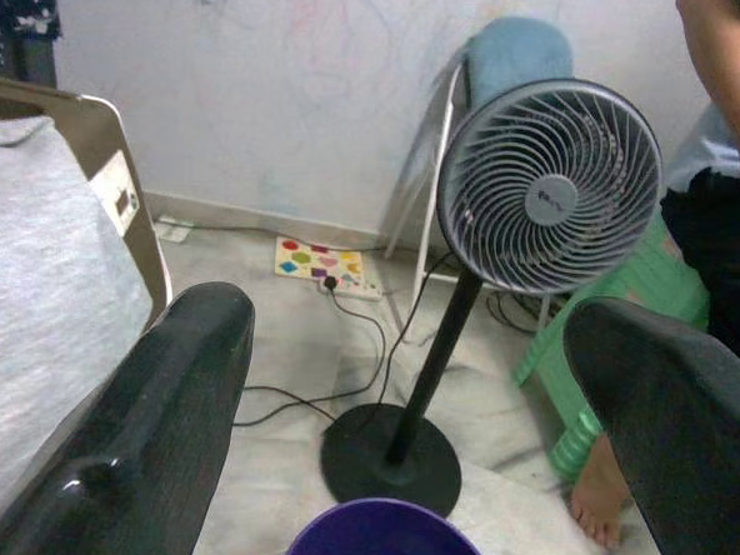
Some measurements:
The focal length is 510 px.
Prompt: what is distance of the spot at pixel [718, 353] to the camera
Tell me briefly.
Response: Its depth is about 7 cm.

Prompt: For the log: distance between the spot at pixel [718, 353] and the spot at pixel [726, 295]? Tell me briefly.
Response: Best guess: 93 cm.

Prompt: The spot at pixel [721, 259] is how far from the spot at pixel [549, 169]? Tell me briefly.
Response: 46 cm

